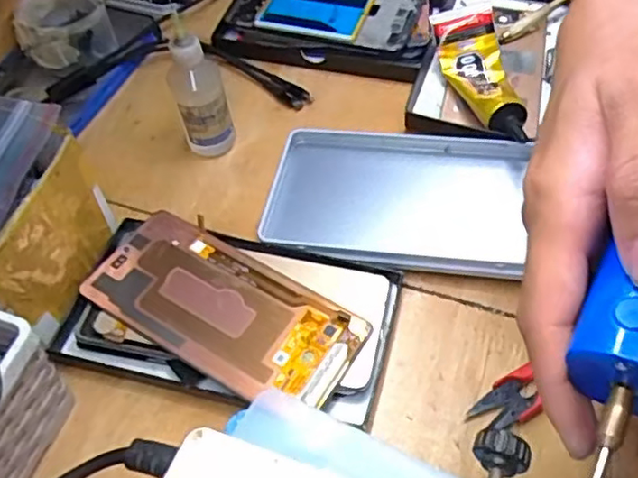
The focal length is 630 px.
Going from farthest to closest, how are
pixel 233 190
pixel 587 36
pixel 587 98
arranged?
pixel 233 190
pixel 587 36
pixel 587 98

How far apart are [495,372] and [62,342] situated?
0.243 meters

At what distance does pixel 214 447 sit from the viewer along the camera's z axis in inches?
8.08

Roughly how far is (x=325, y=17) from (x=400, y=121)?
4.40 inches

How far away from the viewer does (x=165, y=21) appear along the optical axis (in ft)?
1.724

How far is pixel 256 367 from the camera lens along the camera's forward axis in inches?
13.57

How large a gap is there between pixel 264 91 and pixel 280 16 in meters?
0.066

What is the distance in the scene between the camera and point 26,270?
36.0 centimetres

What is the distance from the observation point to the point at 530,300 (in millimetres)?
211

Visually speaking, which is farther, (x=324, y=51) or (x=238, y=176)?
(x=324, y=51)

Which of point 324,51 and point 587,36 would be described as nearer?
point 587,36

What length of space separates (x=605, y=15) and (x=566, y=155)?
6.6 cm

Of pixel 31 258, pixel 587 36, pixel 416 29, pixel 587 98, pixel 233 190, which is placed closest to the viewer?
pixel 587 98

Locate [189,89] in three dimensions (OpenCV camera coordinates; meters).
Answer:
(-0.082, -0.096, 0.406)

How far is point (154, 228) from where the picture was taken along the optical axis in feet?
1.299

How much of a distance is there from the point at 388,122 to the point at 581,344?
0.953ft

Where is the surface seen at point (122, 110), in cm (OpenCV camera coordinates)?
(-14.9, -9.8, 48.6)

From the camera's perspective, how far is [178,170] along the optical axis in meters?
0.452

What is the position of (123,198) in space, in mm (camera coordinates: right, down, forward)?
(-131, -27, 434)

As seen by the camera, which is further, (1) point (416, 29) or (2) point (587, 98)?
(1) point (416, 29)

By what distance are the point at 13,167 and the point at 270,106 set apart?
191mm

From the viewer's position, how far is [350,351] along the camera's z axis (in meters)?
0.347

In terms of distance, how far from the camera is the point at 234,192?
0.438m
